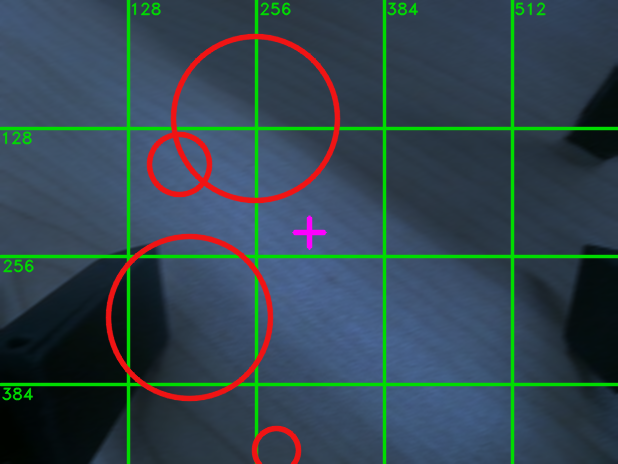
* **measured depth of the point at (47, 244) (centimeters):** 10.8
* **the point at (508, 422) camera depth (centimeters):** 8.4
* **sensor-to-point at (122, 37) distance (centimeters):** 14.3
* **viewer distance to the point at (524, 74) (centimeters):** 12.8
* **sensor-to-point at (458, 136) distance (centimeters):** 11.8
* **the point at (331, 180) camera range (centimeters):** 11.3
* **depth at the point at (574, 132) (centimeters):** 11.1
